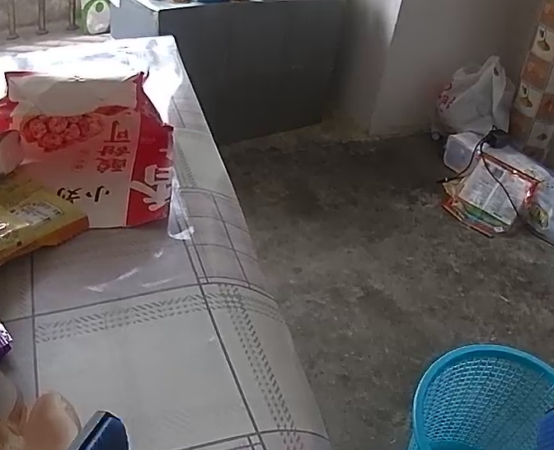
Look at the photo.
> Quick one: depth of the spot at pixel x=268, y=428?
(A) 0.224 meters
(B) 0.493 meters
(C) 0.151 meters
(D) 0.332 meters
A
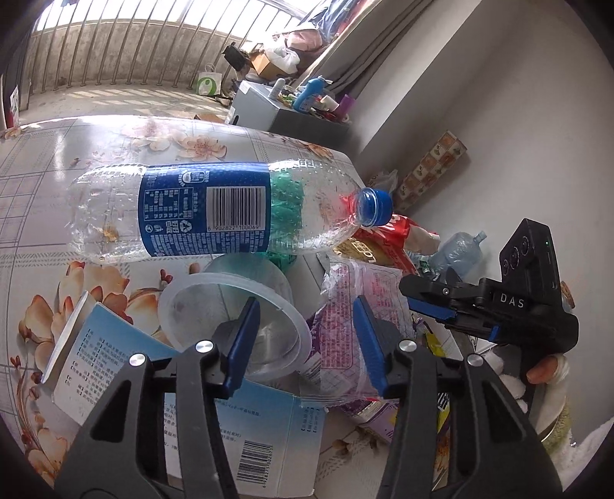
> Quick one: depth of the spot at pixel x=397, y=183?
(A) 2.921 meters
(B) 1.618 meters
B
